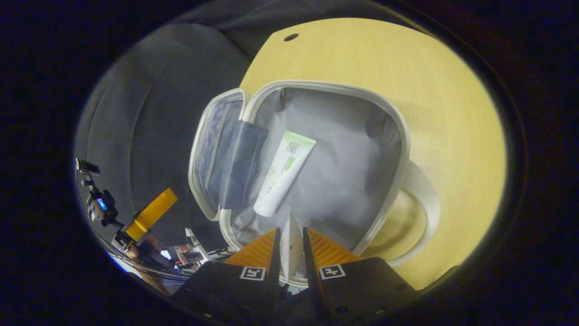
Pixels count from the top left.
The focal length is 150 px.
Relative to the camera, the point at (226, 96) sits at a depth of 10.5 inches.
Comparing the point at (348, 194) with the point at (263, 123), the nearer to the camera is the point at (348, 194).
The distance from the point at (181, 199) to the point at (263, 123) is 44.0 inches.
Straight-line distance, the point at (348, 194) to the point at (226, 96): 12.6 inches.
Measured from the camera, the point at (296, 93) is 7.4 inches away.
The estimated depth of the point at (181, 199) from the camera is 35.0 inches.
